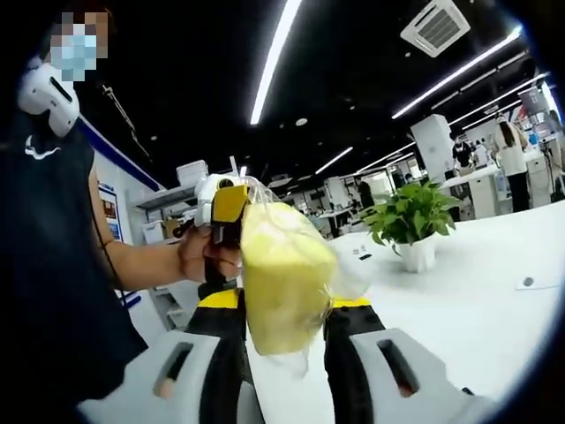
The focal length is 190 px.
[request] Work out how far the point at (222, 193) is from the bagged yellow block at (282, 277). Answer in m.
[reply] That's roughly 0.10 m.
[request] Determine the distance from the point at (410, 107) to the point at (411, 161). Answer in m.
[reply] Around 2.28 m, point to point.
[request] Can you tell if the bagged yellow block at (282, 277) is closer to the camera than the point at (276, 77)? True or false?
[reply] true
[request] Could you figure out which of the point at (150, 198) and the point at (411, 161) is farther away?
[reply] The point at (411, 161) is farther.
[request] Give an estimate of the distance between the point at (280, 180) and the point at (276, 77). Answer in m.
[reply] Just about 3.75 m.
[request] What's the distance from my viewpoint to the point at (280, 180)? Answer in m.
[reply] Depth: 5.74 m.
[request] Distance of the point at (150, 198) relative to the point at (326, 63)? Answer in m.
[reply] Estimated: 2.92 m.
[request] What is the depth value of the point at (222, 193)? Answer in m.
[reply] Approximately 0.15 m.
